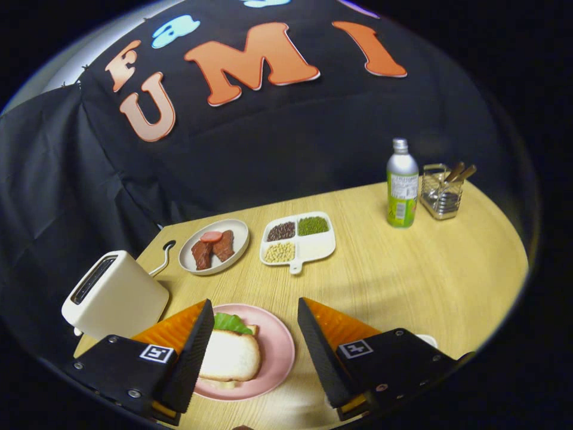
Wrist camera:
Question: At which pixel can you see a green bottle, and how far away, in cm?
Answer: x=401, y=185, 30.4 cm

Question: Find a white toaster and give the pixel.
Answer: x=114, y=297

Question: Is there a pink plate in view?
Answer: yes

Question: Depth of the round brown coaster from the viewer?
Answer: not in frame

